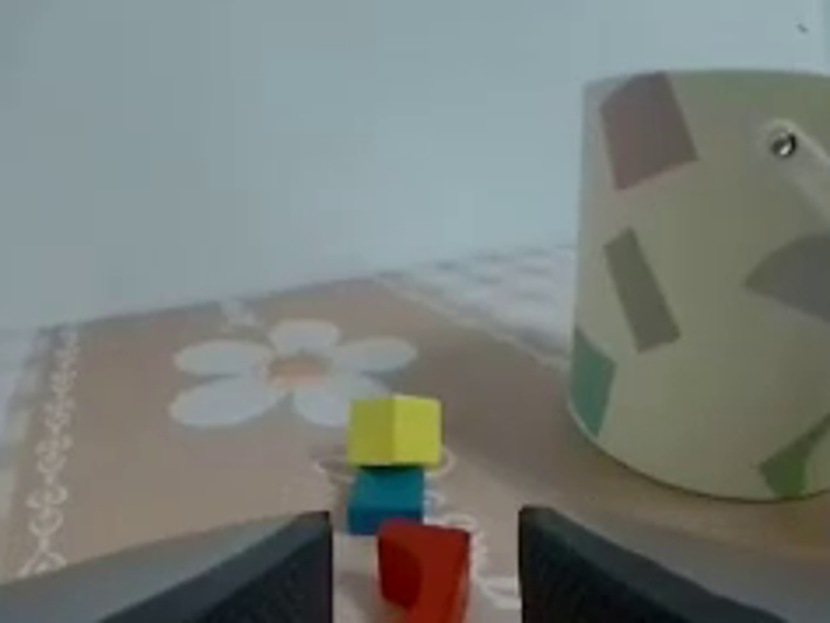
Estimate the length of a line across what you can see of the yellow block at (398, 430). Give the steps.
Actual span: about 3.9 cm
Opposite edges: (351, 430), (439, 430)
Span in the image = 439 - 351 = 88 px
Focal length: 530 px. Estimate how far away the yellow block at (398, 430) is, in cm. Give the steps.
Depth = focal length * actual span / span in the image = 530 * 3.9 / 88 = 23.5 cm
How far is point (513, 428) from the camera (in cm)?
28.1
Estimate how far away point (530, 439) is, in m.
0.269
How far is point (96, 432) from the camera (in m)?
0.262
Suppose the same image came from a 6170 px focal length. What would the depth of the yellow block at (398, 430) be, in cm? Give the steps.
Depth = focal length * actual span / span in the image = 6170 * 3.9 / 88 = 273.4 cm
